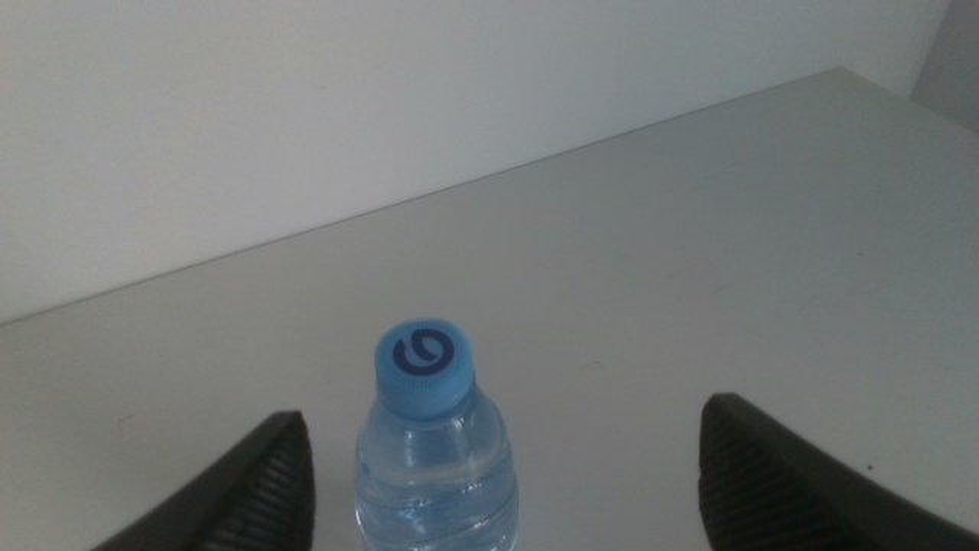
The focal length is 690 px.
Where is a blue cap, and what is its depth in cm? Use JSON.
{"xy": [422, 357], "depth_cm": 21.9}
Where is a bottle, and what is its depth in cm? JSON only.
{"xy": [436, 479], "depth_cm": 24.0}
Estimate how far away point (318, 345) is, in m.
0.431
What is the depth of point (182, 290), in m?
0.466
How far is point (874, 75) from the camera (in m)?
0.747
